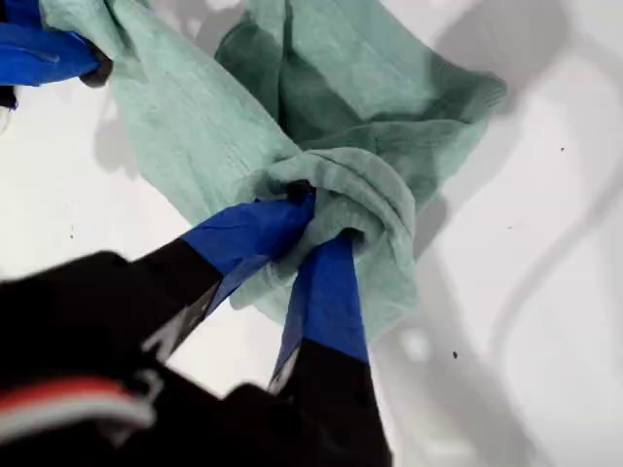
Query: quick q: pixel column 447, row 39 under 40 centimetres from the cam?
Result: yes
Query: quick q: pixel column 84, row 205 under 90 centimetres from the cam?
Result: yes
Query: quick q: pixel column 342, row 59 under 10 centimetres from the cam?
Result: no
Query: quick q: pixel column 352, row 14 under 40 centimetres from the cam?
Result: yes
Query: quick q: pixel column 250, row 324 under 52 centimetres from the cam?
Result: yes
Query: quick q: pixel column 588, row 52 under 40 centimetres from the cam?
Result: yes
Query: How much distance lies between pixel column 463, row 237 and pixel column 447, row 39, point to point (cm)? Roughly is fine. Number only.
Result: 10
